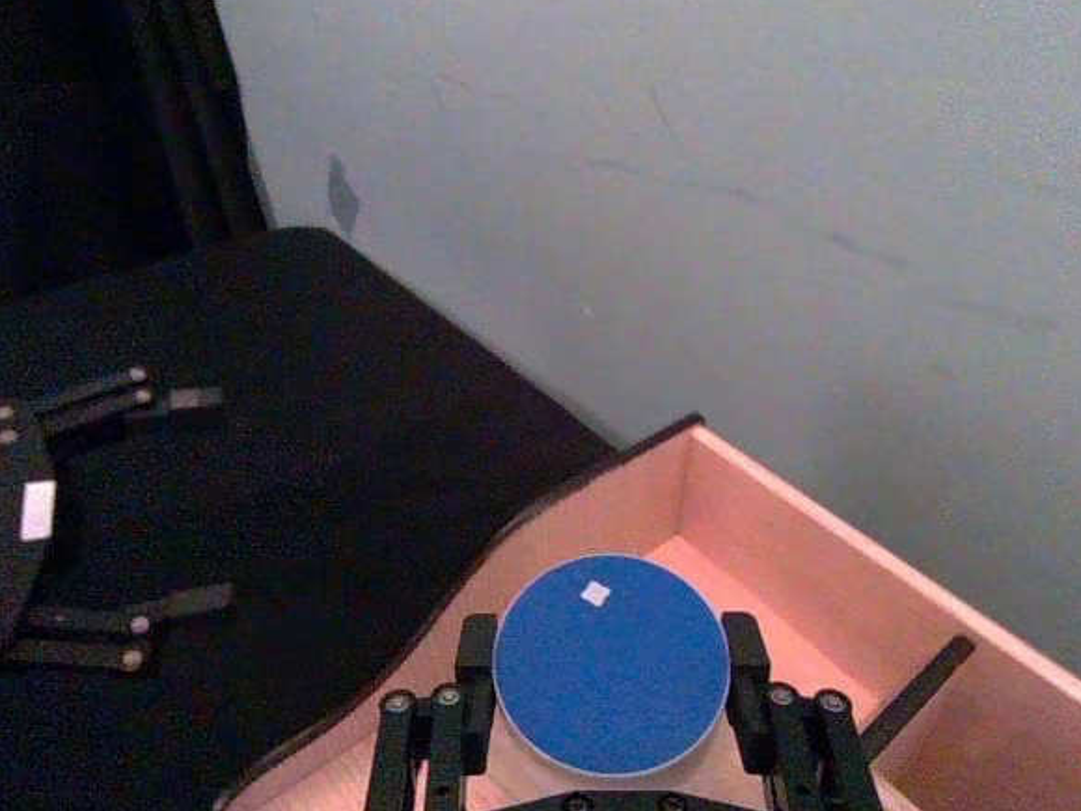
Depth estimate for the blue lid, please. (Unit: centimeters) -> From the viewpoint of this photo, the blue lid is 14.2 centimeters away.
The blue lid: how wide? (Unit: centimeters) -> The blue lid is approximately 4.5 centimeters in width.
